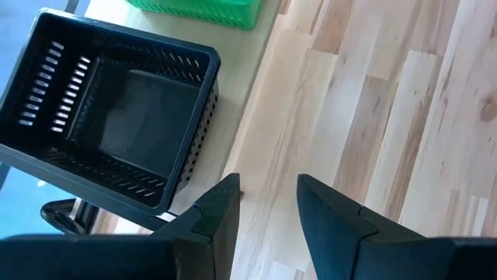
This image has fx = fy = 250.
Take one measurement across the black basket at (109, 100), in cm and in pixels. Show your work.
Real span ≈ 12.9 cm
Opposite edges: (85, 200), (126, 28)
Apparent span = √((126 − 85)² + (200 − 28)²) = 177 px
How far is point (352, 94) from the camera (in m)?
0.345
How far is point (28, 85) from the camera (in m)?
0.200
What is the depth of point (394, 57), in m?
0.342
